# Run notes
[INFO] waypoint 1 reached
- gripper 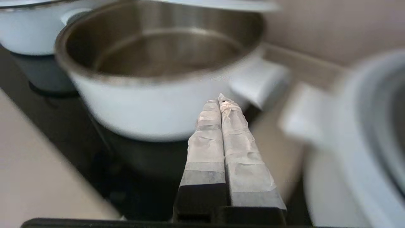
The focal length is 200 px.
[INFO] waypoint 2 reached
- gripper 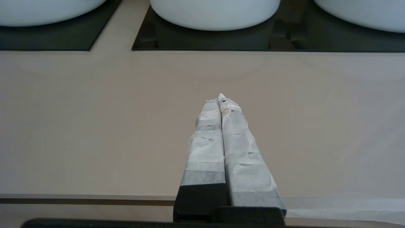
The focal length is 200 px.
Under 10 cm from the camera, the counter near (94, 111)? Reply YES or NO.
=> NO.
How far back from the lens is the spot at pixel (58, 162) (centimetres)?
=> 25.2 cm.
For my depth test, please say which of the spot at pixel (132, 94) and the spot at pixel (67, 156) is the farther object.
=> The spot at pixel (132, 94).
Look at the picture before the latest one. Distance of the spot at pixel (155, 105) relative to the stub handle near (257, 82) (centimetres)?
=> 12.7 cm.
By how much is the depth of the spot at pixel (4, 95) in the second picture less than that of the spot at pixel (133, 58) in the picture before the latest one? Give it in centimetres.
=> 11.2 cm.
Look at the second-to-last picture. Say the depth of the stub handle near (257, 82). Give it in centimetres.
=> 25.0 cm.
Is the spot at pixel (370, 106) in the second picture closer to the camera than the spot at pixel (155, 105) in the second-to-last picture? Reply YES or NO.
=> NO.
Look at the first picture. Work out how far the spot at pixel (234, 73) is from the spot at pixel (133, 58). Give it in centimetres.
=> 27.9 cm.
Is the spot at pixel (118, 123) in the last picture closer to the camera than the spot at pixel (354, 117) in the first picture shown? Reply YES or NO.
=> NO.
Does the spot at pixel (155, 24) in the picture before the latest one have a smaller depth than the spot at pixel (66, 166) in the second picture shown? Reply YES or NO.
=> NO.
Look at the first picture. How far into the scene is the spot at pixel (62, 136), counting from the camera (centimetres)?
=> 32.5 cm.
